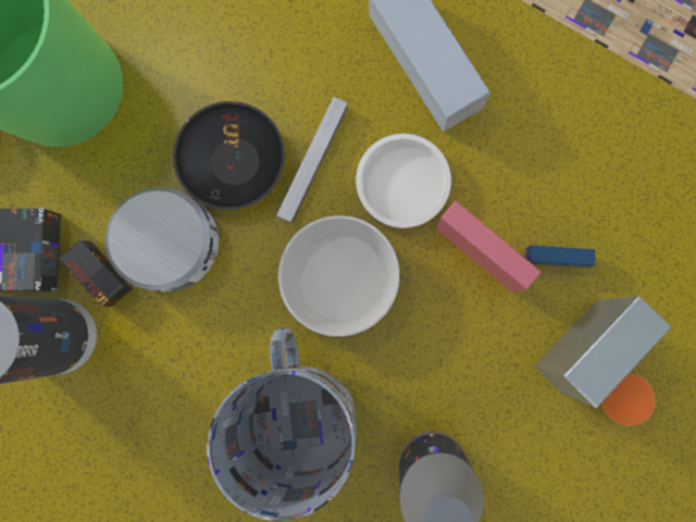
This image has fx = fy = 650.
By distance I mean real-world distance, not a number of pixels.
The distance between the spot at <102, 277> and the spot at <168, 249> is 6.3 centimetres.
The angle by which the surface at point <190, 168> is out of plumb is 48 deg.
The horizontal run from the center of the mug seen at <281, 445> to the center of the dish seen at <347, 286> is 12.4 centimetres.
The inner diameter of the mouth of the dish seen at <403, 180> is 7.2 centimetres.
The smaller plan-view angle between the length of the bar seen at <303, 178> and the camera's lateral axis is 65 deg.
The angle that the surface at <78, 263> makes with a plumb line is 90 deg.
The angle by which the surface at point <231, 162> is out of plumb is 90 deg.
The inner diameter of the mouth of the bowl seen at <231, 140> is 8.9 centimetres.
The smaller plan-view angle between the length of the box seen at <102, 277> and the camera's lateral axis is 47 deg.
